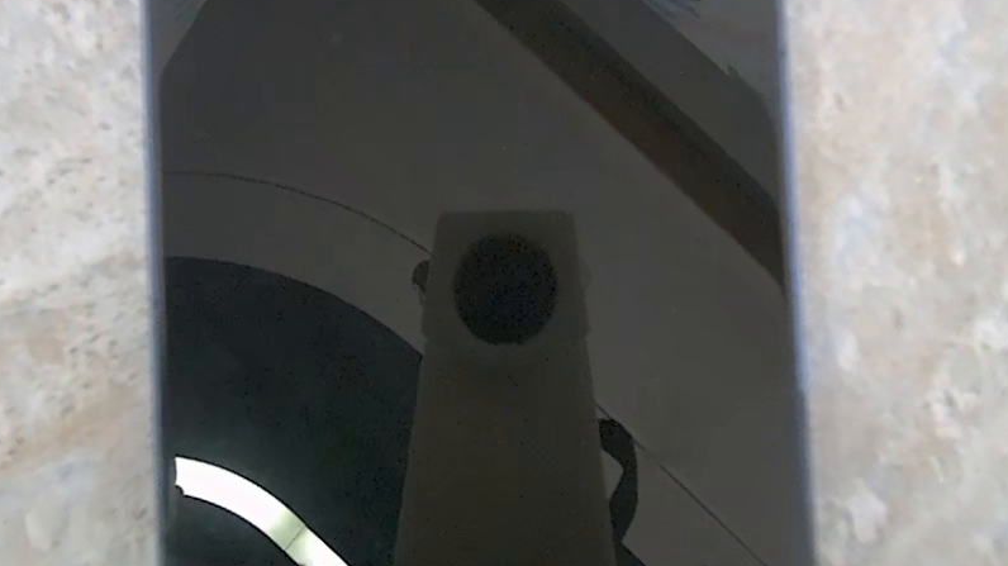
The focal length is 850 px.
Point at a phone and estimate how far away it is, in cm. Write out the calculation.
Pixel: (486, 526)
Edge pixels: (159, 310), (789, 293)
Apparent span = √((789 − 159)² + (310 − 293)²) = 630 px
Real span ≈ 7.1 cm
Depth = focal length × real span / apparent span = 850 × 7.1 / 630 = 9.6 cm
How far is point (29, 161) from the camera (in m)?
0.104
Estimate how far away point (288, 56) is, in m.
0.098
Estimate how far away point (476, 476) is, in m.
0.093
